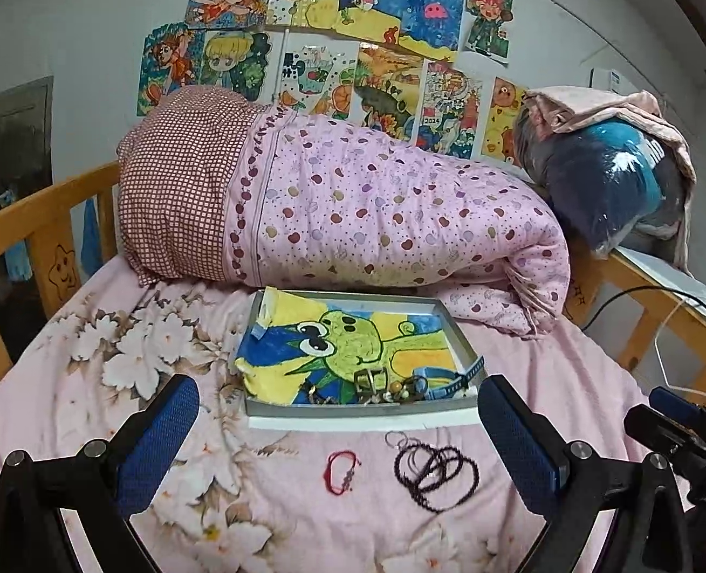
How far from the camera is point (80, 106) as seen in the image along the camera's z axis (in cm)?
82.8

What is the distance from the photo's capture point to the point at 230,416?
0.362 metres

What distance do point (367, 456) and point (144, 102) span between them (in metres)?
1.308

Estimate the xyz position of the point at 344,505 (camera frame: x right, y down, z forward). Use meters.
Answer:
(-0.006, 0.228, 0.291)

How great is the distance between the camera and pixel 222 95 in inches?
25.02

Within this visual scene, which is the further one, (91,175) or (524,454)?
(91,175)

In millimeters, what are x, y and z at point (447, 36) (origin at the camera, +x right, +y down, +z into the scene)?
(391, -979, 995)

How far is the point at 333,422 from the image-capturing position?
1.291 feet

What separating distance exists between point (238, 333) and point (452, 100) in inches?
47.03

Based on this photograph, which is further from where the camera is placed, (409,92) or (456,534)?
(409,92)

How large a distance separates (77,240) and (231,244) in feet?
3.695

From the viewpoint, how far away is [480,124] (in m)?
1.204

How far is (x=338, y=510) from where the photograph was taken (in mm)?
285

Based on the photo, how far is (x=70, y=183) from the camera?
41.1 cm

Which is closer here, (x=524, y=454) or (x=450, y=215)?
(x=524, y=454)

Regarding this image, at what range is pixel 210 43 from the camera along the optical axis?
2.839ft

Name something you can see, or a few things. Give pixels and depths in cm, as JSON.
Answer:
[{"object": "tray", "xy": [361, 411], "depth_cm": 39.5}]

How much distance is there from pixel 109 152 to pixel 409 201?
1181mm
